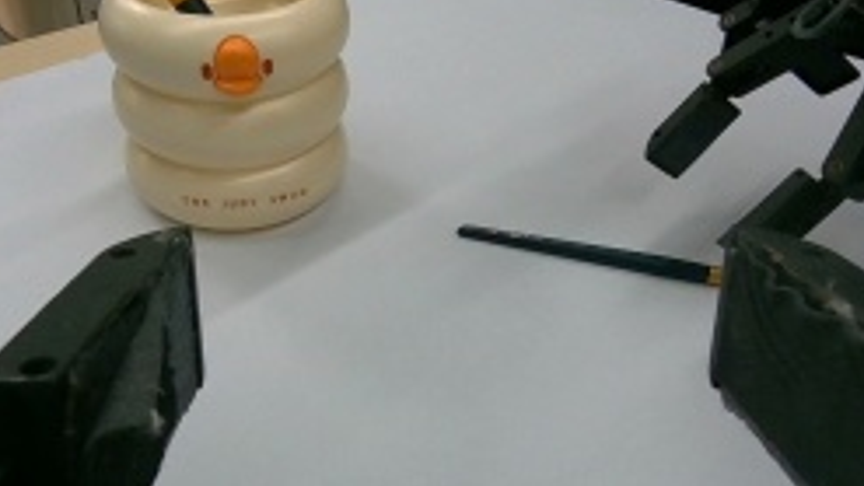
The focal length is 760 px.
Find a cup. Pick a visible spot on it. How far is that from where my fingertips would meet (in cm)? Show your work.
Where the fingertips would meet: pixel (464, 270), depth ≈ 11.4 cm
Cup: pixel (232, 78), depth ≈ 28.3 cm
Ahead = object depth − fingertip depth = 28.3 − 11.4 = 16.9 cm
Right of the fingertips ≈ -7.2 cm
Down from the fingertips ≈ -6.0 cm
Total distance = √(ahead² + right² + down²) = √(16.9² + (-7.2)² + (-6.0)²) = 19.3 cm
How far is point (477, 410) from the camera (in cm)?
26.5
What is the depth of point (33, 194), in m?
0.355
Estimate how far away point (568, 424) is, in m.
0.262
